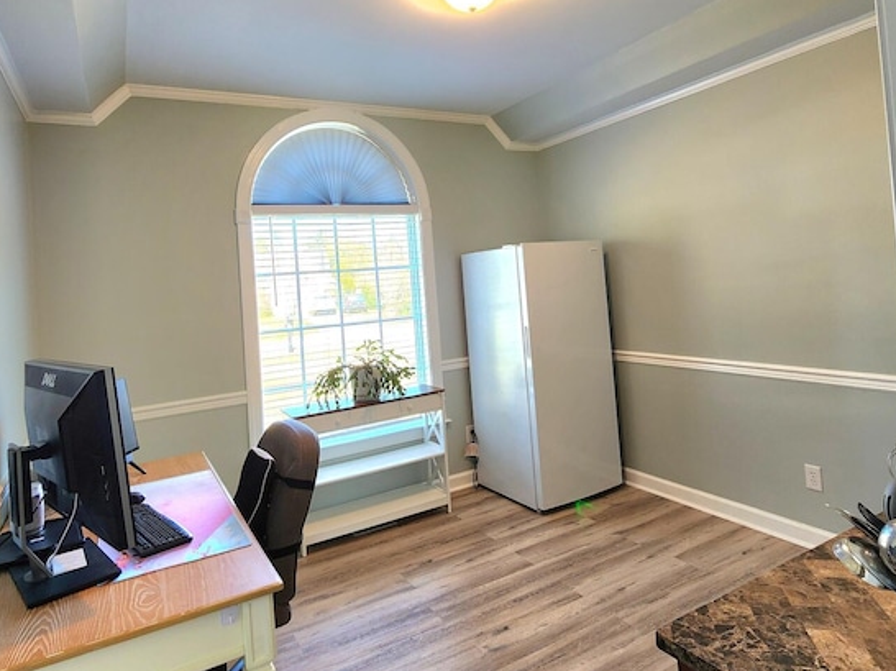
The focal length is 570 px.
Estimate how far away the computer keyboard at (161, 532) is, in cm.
166.4
